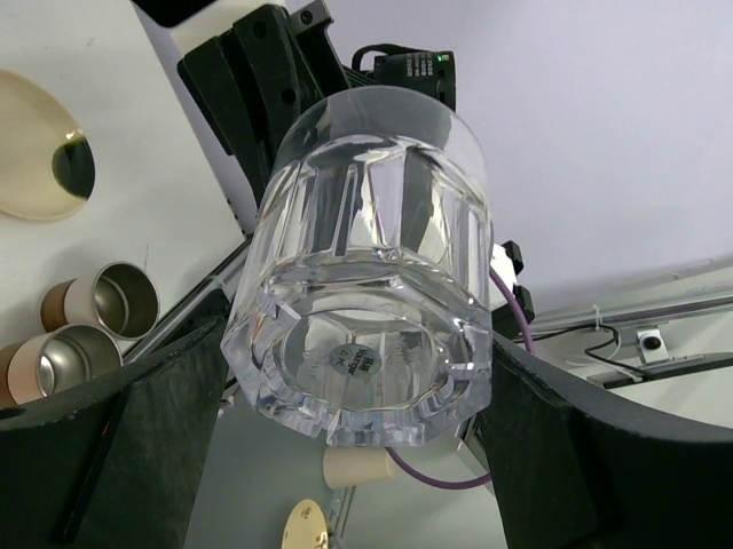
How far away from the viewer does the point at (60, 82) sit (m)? Roughly 0.506 m.
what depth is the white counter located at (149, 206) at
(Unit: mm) Roughly 595 mm.
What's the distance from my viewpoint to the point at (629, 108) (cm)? Roughly 64.6 cm.
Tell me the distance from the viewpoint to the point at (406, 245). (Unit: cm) Roughly 9.7 cm.
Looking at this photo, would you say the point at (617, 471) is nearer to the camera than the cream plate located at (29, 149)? Yes.
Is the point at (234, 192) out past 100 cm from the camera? No.
